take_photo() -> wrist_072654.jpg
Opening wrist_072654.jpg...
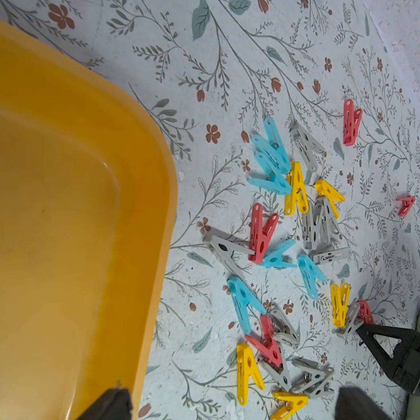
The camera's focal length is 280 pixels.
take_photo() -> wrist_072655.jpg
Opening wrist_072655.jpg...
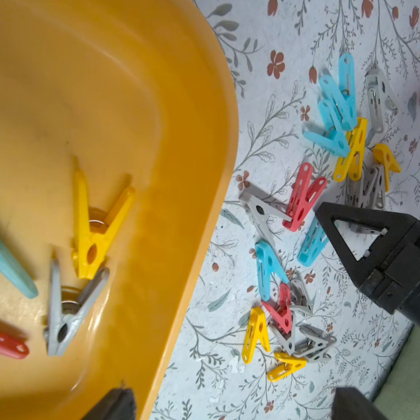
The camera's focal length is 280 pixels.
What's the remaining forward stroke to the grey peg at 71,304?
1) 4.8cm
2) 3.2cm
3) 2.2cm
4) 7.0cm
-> 4)
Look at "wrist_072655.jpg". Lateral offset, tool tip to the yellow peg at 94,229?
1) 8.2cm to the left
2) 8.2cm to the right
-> 1)
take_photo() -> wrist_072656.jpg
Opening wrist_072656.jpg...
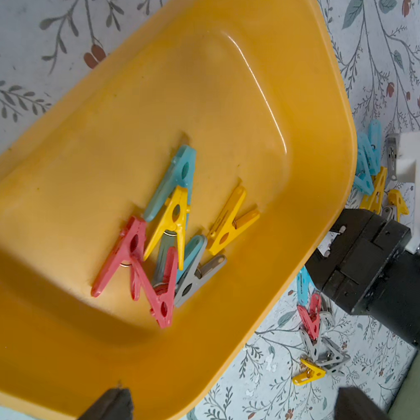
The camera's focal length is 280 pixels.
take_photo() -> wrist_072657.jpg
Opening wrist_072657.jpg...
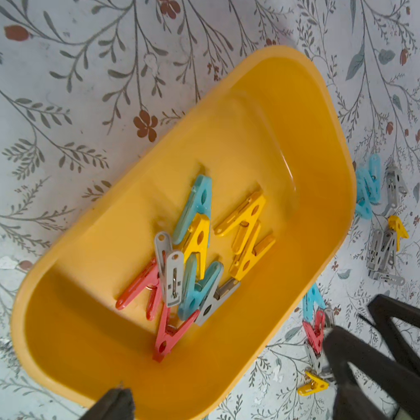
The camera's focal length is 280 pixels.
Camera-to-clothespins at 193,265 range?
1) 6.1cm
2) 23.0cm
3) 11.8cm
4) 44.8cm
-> 2)
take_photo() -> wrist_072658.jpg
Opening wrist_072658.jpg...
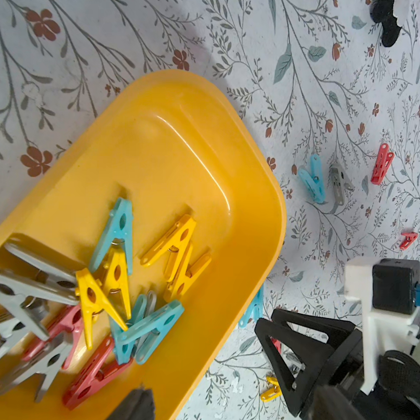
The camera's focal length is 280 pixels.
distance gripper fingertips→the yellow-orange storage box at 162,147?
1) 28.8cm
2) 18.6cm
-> 2)
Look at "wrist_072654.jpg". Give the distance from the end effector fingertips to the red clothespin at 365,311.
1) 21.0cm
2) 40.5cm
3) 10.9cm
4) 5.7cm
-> 2)
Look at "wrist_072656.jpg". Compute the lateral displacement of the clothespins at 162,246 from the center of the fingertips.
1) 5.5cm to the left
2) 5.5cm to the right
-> 1)
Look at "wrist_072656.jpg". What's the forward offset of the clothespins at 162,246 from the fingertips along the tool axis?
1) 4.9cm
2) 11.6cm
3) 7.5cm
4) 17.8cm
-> 2)
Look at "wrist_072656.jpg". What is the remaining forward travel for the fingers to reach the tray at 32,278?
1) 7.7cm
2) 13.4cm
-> 1)
